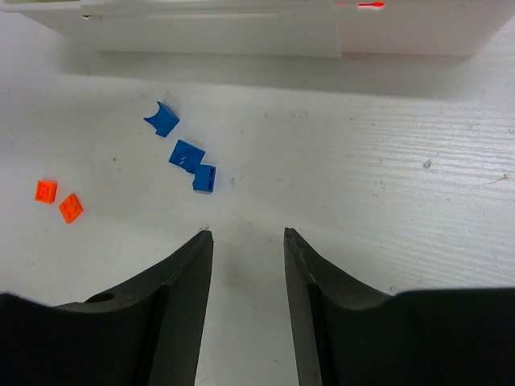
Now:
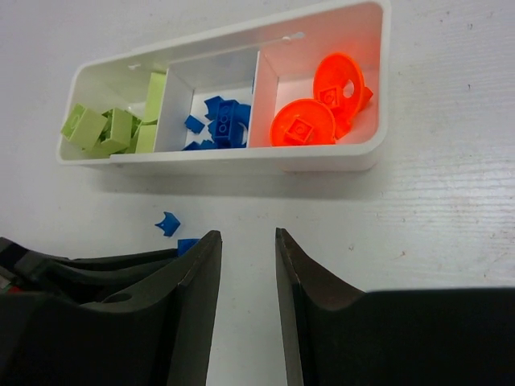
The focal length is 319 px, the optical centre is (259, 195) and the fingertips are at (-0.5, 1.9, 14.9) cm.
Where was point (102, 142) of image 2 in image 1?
out of view
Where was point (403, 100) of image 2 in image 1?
out of view
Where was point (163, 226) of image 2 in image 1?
[154, 123]
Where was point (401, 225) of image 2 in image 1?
[506, 138]
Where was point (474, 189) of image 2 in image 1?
out of view
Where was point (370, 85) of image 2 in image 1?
out of view
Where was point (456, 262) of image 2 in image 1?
out of view
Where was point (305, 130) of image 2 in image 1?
out of view
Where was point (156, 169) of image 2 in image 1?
[146, 32]
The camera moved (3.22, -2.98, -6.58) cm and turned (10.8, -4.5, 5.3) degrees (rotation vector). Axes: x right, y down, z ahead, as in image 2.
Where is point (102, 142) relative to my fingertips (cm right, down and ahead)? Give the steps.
In image 1: out of view, so can't triangulate
Depth by eye ≈ 27.3 cm
Right of the camera = (x - centre x) · depth / focal length = (102 - 259) · 27.3 / 319 = -13.4 cm
Down from the camera = (y - centre y) · depth / focal length = (142 - 195) · 27.3 / 319 = -4.5 cm
Offset = (right, down, depth) - fingertips = (-13.4, -4.5, 27.3) - (-0.5, 1.9, 14.9) = (-12.9, -6.4, 12.4) cm
Between the fingers? no
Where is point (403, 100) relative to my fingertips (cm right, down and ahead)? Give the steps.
In image 1: out of view, so can't triangulate
Depth by eye ≈ 22.0 cm
Right of the camera ≈ 10.1 cm
Down from the camera ≈ -6.6 cm
Offset = (right, down, depth) - fingertips = (10.1, -6.6, 22.0) - (-0.5, 1.9, 14.9) = (10.6, -8.5, 7.1) cm
Between the fingers? no
